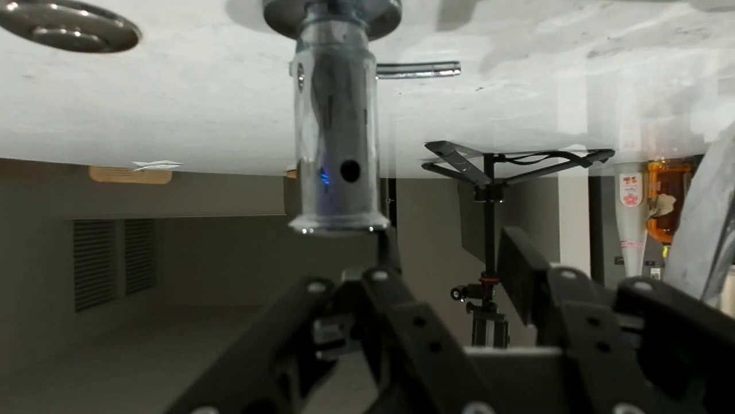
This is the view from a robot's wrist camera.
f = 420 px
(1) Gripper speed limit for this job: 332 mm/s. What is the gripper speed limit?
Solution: 332 mm/s.
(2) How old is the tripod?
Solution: Can't tell from the photo.
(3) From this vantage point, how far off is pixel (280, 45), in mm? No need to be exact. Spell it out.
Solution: one hundred eighty-seven millimetres
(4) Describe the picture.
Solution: An upside-down view shows a shiny metal cylinder with a thin side rod on a pale surface, black gripper parts in front, and a black tripod and other items in the background.
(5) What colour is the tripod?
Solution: Mostly black.
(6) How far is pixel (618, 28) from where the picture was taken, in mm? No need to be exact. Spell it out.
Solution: one hundred seventy-six millimetres
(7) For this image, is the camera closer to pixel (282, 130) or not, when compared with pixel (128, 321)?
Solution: yes
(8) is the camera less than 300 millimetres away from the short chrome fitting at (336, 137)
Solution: yes
